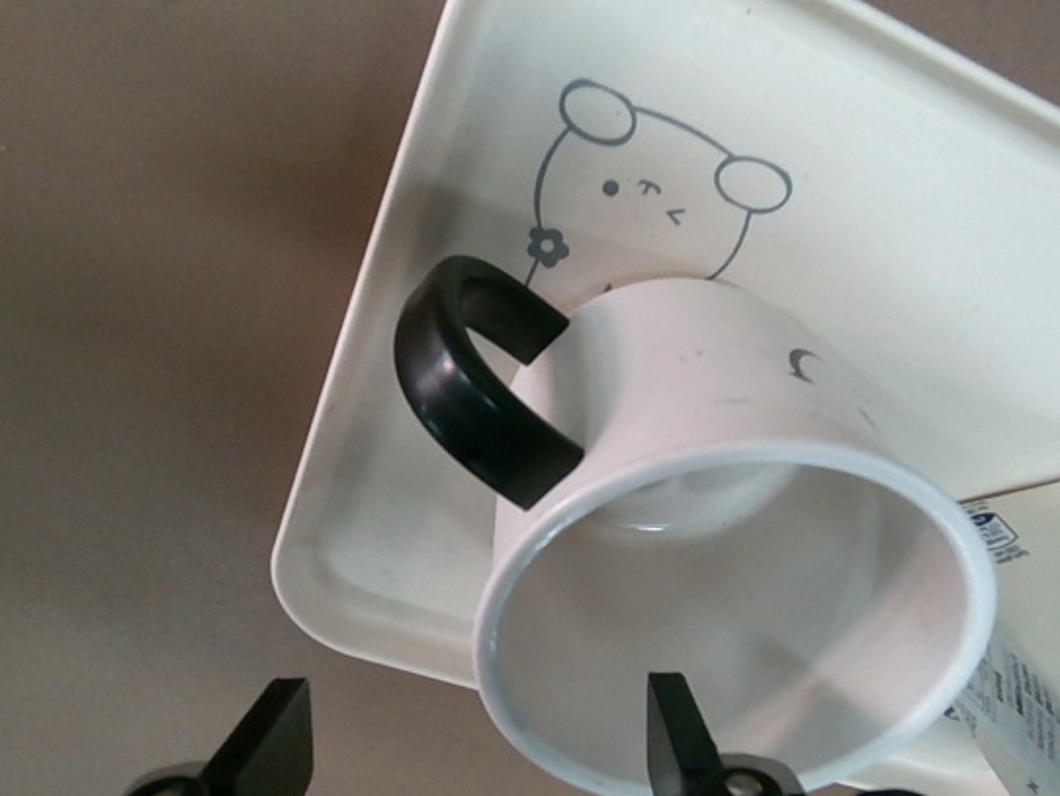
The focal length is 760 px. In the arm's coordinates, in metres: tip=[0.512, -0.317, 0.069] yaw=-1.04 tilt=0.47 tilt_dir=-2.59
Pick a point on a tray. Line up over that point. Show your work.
Tray: pixel (636, 110)
Spot straight below the gripper: (489, 503)
Error right in the picture ≈ 0.038 m
Error up in the picture ≈ 0.108 m
Picture right, in the arm's axes = (cos(yaw), sin(yaw)) = (cos(-1.04), sin(-1.04)) = (0.506, -0.862)
Picture up, in the arm's axes = (-sin(yaw), cos(yaw)) = (0.862, 0.506)
Move = error right × picture right + error up × picture up = 0.038 × (0.506, -0.862) + 0.108 × (0.862, 0.506) = (0.112, 0.022) m
Goal = tip + move = (0.512, -0.317) + (0.112, 0.022) = (0.624, -0.295) m
Length of the move = √(0.112² + 0.022²) = 0.114 m
Lined up before the move (within 0.02 m)? 0.114 ≥ 0.02, so no
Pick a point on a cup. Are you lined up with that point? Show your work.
Cup: pixel (710, 519)
Spot straight below the gripper: (489, 503)
Error right in the picture ≈ 0.067 m
Error up in the picture ≈ -0.009 m
Picture right, in the arm's axes = (cos(yaw), sin(yaw)) = (cos(-1.04), sin(-1.04)) = (0.506, -0.862)
Picture up, in the arm's axes = (-sin(yaw), cos(yaw)) = (0.862, 0.506)
Move = error right × picture right + error up × picture up = 0.067 × (0.506, -0.862) + (-0.009) × (0.862, 0.506) = (0.026, -0.062) m
Goal = tip + move = (0.512, -0.317) + (0.026, -0.062) = (0.538, -0.379) m
Length of the move = √(0.026² + (-0.062)²) = 0.067 m
Lined up (within 0.02 m)? 0.067 ≥ 0.02, so no
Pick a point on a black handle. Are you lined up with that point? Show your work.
Black handle: pixel (485, 427)
Spot straight below the gripper: (489, 503)
Error right in the picture ≈ 0.005 m
Error up in the picture ≈ 0.071 m
Picture right, in the arm's axes = (cos(yaw), sin(yaw)) = (cos(-1.04), sin(-1.04)) = (0.506, -0.862)
Picture up, in the arm's axes = (-sin(yaw), cos(yaw)) = (0.862, 0.506)
Move = error right × picture right + error up × picture up = 0.005 × (0.506, -0.862) + 0.071 × (0.862, 0.506) = (0.064, 0.032) m
Goal = tip + move = (0.512, -0.317) + (0.064, 0.032) = (0.576, -0.285) m
Length of the move = √(0.064² + 0.032²) = 0.072 m
Lined up (within 0.02 m)? 0.072 ≥ 0.02, so no
